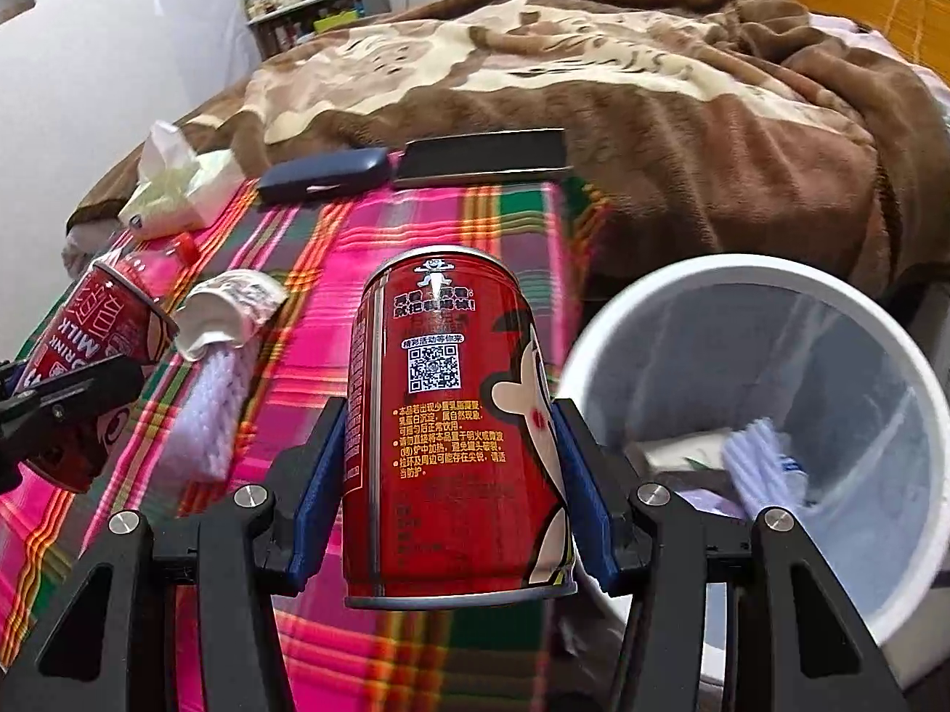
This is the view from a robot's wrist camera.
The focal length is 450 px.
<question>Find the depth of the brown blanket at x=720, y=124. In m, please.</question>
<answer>Close to 0.494 m.</answer>
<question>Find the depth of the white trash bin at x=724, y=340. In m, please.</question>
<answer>Close to 0.260 m.</answer>
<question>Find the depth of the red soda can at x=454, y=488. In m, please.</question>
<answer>Close to 0.081 m.</answer>
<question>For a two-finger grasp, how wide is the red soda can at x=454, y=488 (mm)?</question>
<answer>The red soda can at x=454, y=488: about 46 mm.</answer>
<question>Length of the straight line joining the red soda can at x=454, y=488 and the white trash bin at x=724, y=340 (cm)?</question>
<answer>Around 25.9 cm, point to point.</answer>
